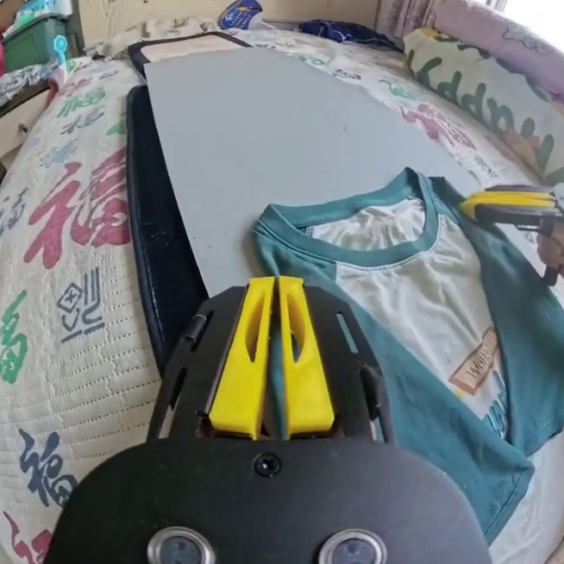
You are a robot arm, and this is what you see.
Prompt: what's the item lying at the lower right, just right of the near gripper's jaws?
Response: It's a teal and white shirt.

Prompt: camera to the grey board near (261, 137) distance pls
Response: around 13.6 inches

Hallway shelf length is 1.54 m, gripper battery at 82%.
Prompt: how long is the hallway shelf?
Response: The hallway shelf is 1.54 m long.

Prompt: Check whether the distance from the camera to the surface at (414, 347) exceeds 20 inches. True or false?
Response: false

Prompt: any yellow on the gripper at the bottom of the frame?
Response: Yes, its fingers are yellow.

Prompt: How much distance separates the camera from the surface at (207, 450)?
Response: around 1.9 inches

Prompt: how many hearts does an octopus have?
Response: An octopus has three hearts.

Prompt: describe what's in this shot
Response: Two grippers with yellow fingers are at a teal and white shirt lying partly on a grey board, on a bed with a patterned cover.

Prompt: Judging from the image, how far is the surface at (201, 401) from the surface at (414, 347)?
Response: around 8.4 inches

